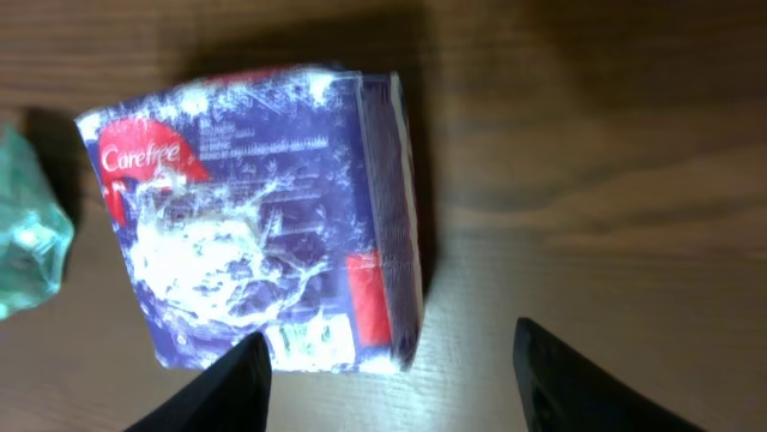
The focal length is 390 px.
How far is the mint-green packet from my fingertips?
About 9.1 inches
